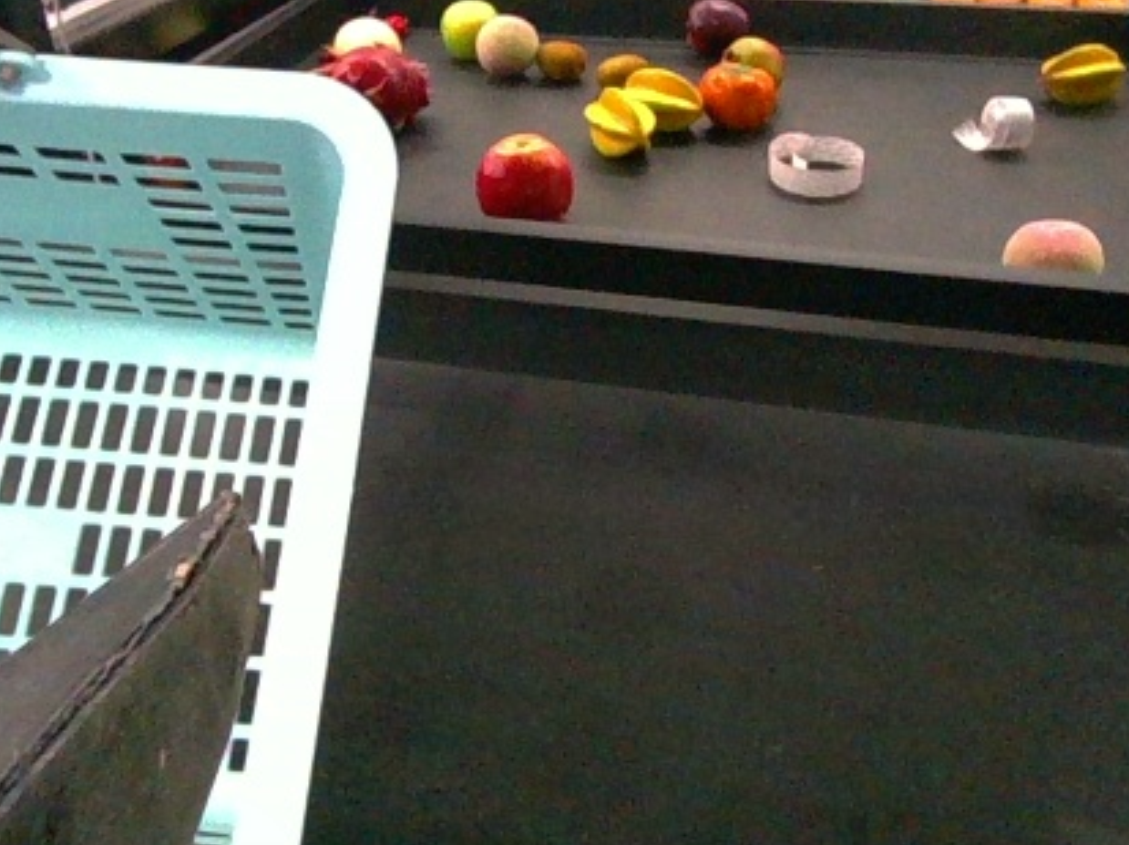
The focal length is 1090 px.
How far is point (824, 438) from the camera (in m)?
0.767
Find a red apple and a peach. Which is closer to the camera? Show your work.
Red apple: pixel (526, 173), depth ≈ 104.0 cm
Peach: pixel (1062, 247), depth ≈ 90.5 cm
Compare the depths: 90.5 < 104.0
Closer to the camera: peach
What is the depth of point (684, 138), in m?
1.237
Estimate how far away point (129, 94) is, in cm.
34.9
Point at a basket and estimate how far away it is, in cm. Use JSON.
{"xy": [47, 302], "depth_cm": 49.8}
